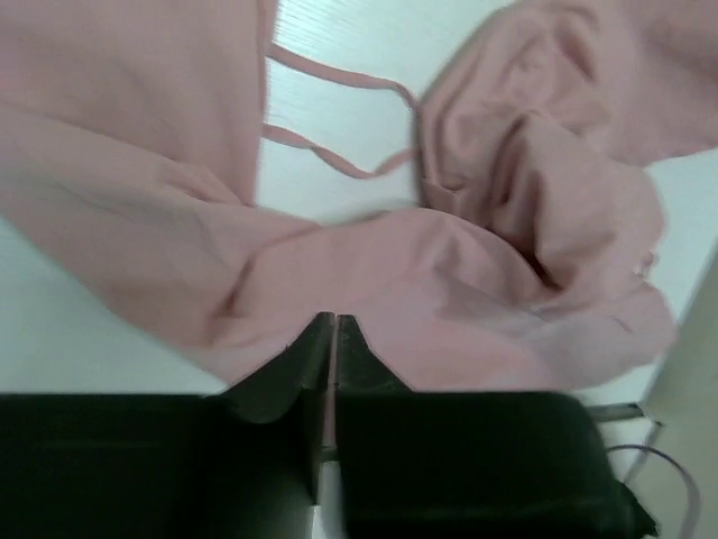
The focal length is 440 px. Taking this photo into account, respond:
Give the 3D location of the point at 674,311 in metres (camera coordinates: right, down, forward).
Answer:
(0.506, 0.059, 0.680)

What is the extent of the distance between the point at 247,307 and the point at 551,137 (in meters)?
0.27

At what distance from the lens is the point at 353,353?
105mm

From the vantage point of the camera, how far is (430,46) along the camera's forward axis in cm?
34.6

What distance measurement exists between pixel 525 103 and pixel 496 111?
37 mm

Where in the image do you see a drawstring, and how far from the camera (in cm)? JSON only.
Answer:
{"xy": [337, 79], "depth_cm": 32.3}

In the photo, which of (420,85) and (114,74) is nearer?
(114,74)

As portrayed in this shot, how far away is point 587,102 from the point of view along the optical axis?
1.417ft

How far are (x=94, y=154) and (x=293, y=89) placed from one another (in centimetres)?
13.7

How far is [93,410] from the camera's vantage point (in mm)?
34

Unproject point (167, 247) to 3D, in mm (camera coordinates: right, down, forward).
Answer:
(-127, -18, 305)

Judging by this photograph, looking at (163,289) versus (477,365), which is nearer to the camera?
(163,289)

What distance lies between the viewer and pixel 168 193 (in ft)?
0.95

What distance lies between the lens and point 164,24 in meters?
0.26

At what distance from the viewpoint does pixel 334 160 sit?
0.34 metres

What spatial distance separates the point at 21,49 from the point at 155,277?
15.0 cm

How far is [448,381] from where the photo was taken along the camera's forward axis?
43.9cm

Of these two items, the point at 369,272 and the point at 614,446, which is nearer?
the point at 369,272
